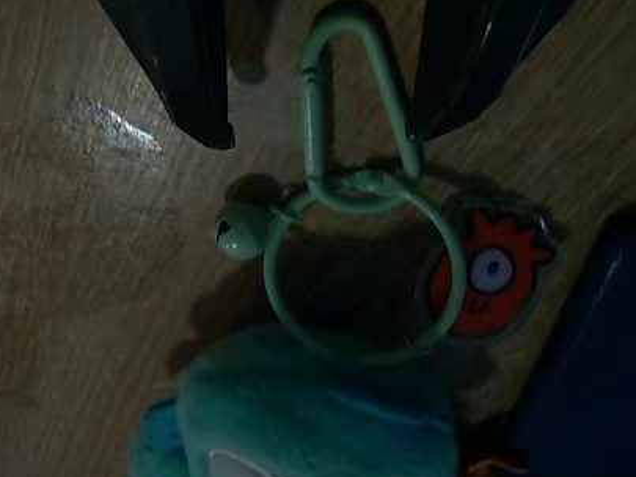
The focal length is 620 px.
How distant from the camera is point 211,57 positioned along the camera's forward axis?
3.17 inches

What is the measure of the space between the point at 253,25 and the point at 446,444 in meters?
0.096

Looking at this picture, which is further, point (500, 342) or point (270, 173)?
point (500, 342)

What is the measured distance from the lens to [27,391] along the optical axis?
17.9cm

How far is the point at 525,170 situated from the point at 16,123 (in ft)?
0.333

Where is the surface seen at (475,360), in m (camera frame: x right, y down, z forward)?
(0.040, 0.031, 0.165)

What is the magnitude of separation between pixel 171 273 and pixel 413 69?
0.073 metres

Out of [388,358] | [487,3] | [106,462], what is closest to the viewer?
[487,3]

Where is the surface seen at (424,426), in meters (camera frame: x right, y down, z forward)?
(0.022, 0.039, 0.134)

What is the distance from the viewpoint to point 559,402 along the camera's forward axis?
0.538 ft

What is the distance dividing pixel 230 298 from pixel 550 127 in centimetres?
8.0

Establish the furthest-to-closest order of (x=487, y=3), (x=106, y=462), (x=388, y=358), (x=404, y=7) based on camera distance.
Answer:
(x=106, y=462)
(x=388, y=358)
(x=404, y=7)
(x=487, y=3)

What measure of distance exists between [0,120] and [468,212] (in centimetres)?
9.5

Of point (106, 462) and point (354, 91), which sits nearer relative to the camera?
point (354, 91)

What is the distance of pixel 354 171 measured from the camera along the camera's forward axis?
4.95 inches

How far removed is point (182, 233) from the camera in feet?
0.449

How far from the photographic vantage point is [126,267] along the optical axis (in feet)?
0.473

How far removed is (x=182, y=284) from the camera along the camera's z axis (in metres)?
0.148

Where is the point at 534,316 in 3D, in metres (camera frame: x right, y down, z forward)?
(0.051, 0.018, 0.154)

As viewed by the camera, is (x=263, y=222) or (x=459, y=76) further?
(x=263, y=222)

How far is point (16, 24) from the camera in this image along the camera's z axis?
10.4 centimetres

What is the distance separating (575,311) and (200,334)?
9.0 cm

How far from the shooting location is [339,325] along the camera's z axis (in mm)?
156
